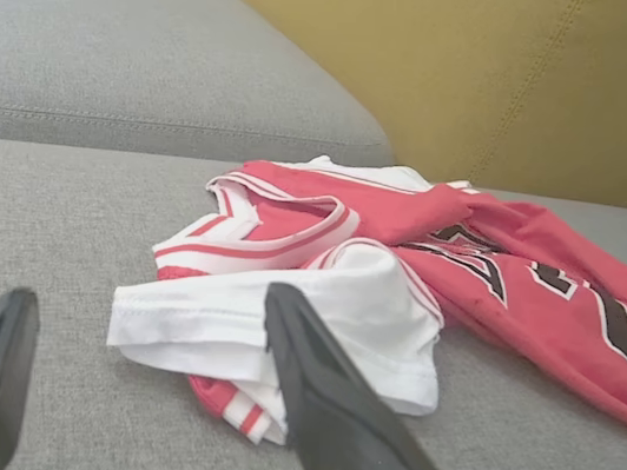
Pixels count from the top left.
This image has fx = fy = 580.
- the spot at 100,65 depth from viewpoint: 54.4cm
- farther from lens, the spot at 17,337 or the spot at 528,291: the spot at 528,291
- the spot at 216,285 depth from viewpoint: 21.2cm
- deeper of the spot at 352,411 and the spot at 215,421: the spot at 215,421
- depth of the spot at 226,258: 23.7cm
